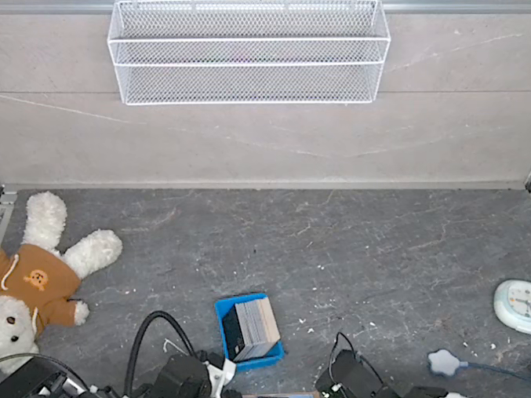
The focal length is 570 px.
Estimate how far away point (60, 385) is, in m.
0.553
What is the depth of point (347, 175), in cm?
125.4
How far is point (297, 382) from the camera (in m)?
0.953
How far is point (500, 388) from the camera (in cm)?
94.3
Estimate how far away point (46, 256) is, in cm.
101.0
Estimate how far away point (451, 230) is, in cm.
116.8
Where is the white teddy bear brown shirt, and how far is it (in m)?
(32, 284), 0.974 m
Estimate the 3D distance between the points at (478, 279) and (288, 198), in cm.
41.0
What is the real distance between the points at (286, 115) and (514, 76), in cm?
42.7
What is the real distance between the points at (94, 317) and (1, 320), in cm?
16.7
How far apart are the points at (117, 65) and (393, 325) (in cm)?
64.5
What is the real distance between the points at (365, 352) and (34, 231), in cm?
62.5
